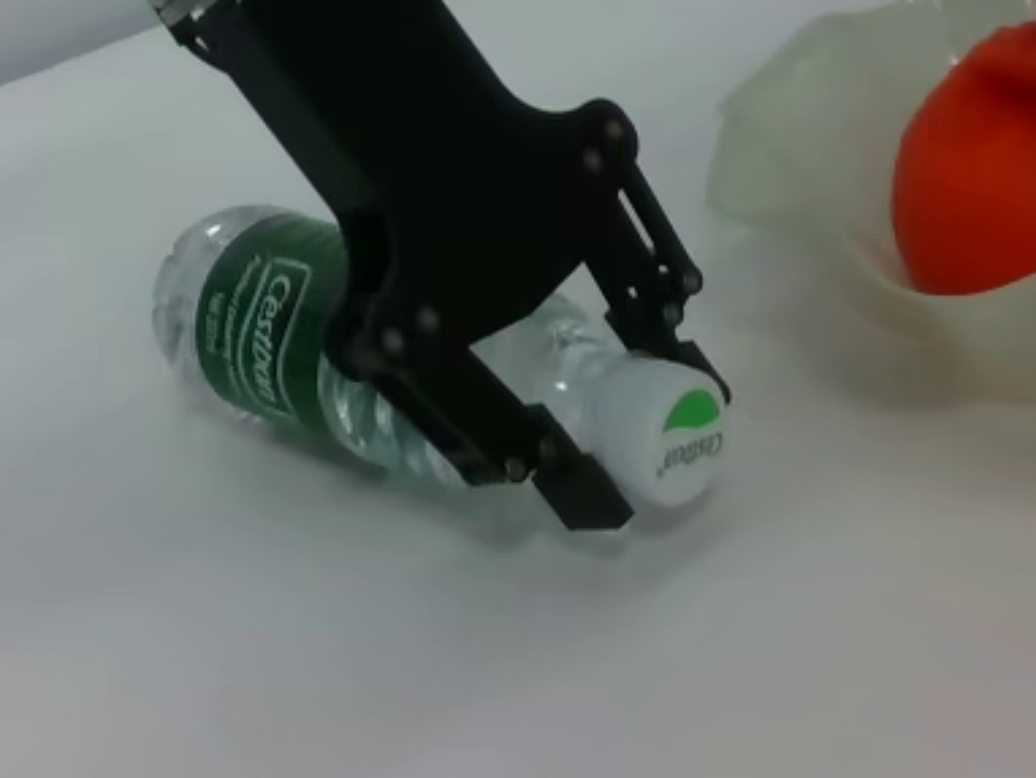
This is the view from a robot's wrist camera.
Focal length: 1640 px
Prompt: Which vertical rule-of-thirds line is the bottle at x=248, y=288 nearer to: right or left?
Response: Left.

Prompt: Which way could the white cap at x=657, y=416 slide in the image and risk hitting the bottle at x=248, y=288, right or left?
Response: Left.

Prompt: Using screen coordinates where y increases downward, is the dy needed to move a cursor from the white cap at x=657, y=416 to the bottle at x=248, y=288 negative or positive?
Response: Negative.

